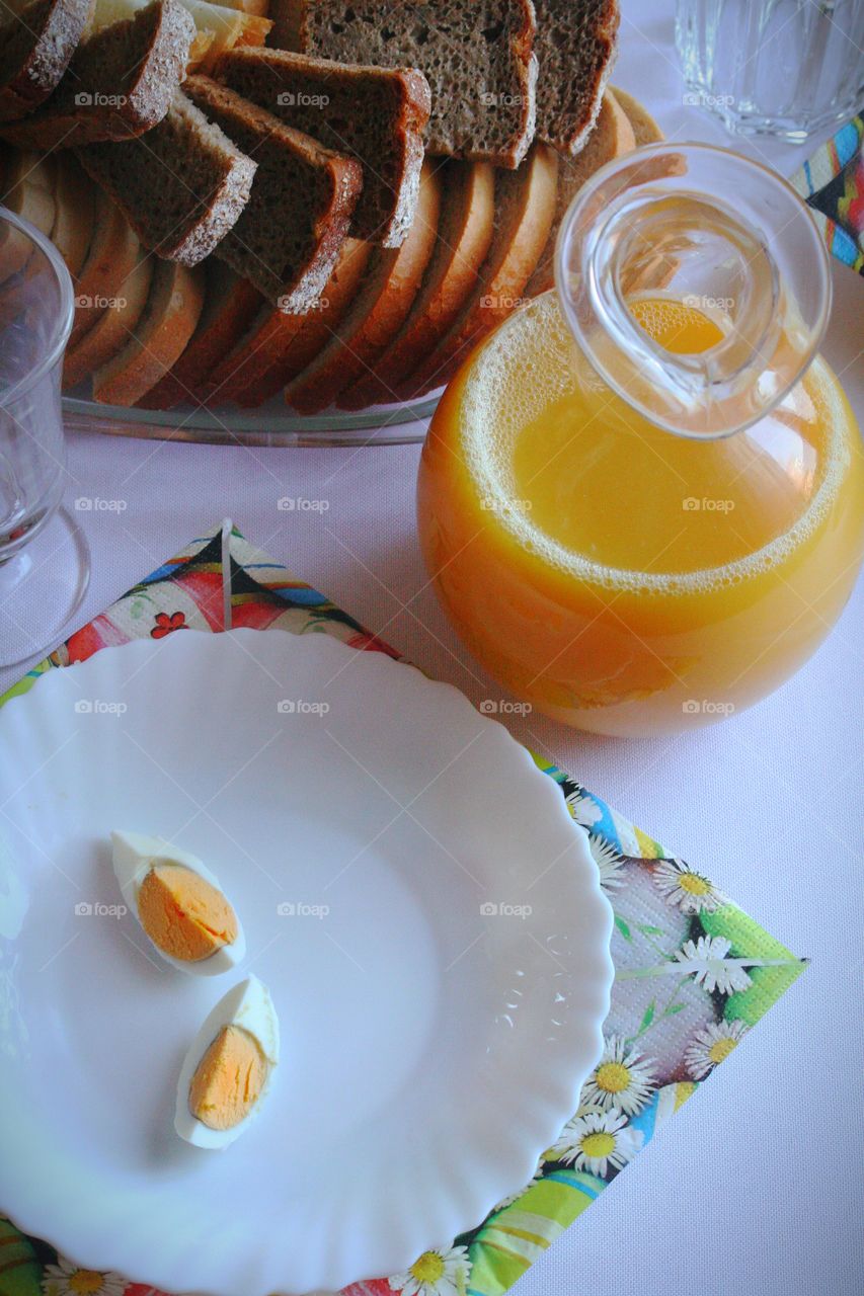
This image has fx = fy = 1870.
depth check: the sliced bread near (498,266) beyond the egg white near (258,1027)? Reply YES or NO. YES
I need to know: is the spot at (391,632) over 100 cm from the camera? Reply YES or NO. NO
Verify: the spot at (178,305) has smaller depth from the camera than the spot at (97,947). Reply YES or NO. NO
